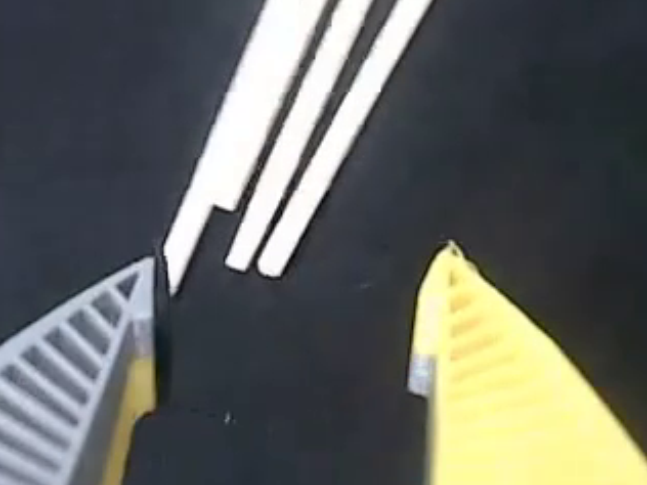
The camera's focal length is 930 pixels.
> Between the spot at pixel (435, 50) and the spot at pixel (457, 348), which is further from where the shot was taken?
the spot at pixel (435, 50)
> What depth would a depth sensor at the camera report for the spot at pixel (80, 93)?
21.3 centimetres
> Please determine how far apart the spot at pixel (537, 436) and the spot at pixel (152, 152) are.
13.2 centimetres
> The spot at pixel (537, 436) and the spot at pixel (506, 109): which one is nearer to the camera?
the spot at pixel (537, 436)
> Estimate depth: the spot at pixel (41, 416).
9.8 centimetres
